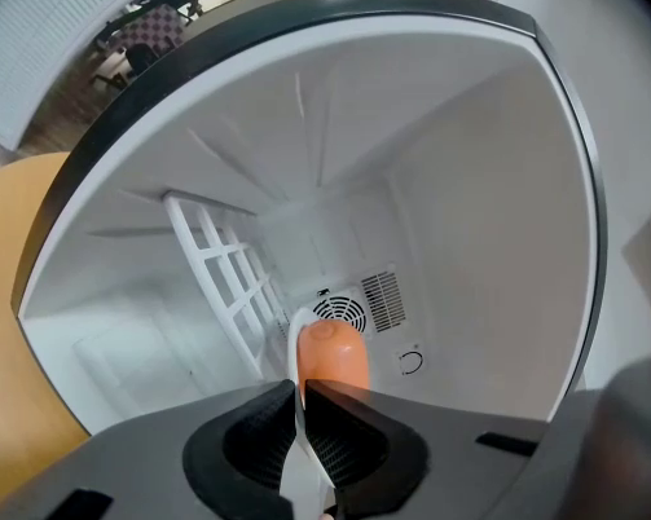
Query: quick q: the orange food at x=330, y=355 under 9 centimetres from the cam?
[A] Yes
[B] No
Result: B
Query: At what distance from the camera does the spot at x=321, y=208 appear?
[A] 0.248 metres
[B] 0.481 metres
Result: A
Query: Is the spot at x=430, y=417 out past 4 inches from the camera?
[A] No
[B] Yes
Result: A
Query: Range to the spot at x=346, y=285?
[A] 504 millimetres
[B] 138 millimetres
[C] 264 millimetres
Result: C
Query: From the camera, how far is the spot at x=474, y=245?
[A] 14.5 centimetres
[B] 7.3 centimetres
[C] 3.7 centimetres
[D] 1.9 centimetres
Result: A
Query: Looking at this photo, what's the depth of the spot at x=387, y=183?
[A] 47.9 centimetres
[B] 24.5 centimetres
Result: B
